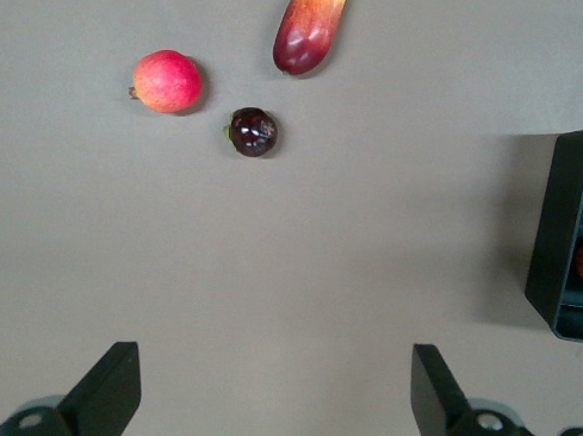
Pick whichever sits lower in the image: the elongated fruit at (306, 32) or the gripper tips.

The gripper tips

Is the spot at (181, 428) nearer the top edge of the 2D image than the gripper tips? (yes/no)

No

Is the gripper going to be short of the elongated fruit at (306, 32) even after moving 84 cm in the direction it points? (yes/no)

No

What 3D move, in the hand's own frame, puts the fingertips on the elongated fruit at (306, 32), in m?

right 0.013; up 0.213; forward 0.383

